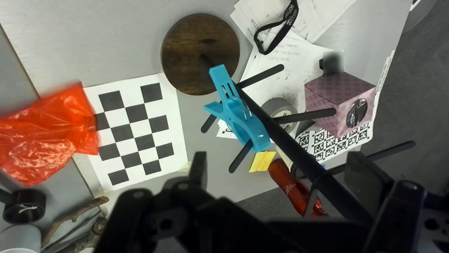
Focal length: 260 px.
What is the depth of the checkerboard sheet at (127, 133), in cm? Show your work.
Actual size ≈ 17.8 cm
Endpoints: (99, 139), (181, 124)
Size in pixels = √((181 - 99)² + (139 - 124)²) = 83 px
Distance from the camera = focal length · actual size / size in pixels = 260 · 17.8 / 83 = 55.8 cm
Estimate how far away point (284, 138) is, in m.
0.293
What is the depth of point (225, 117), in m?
0.339
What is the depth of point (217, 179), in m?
0.759
